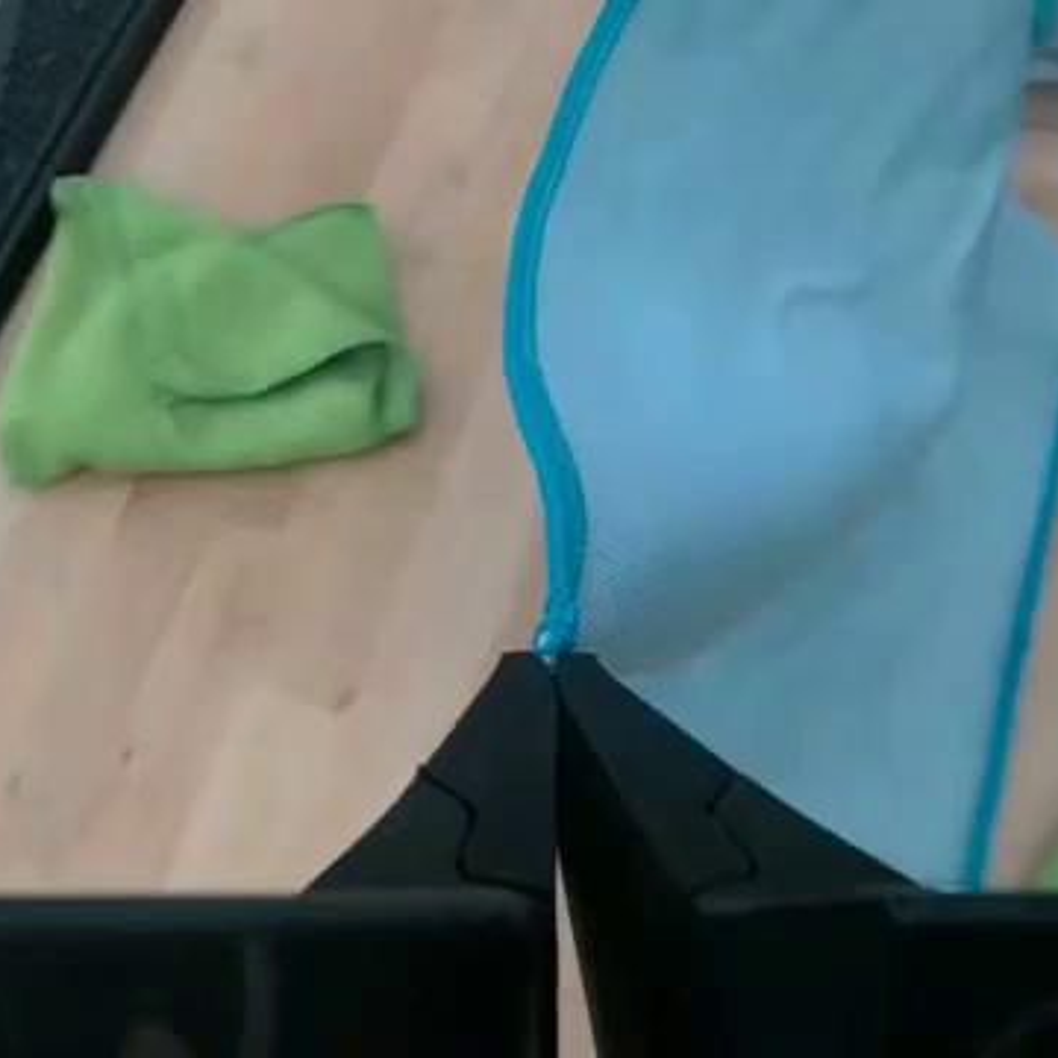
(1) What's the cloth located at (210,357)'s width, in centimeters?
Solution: 17.9 cm.
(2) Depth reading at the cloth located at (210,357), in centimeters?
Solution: 43.6 cm.
